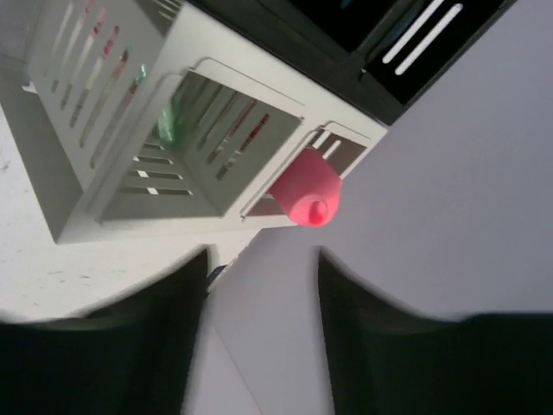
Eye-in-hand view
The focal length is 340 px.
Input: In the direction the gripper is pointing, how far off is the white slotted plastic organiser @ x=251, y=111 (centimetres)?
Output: 7.5
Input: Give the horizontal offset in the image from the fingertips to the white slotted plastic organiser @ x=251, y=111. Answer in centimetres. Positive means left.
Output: +0.8
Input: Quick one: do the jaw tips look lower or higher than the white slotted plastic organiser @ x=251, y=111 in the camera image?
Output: lower
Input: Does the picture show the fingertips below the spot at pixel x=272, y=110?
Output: yes
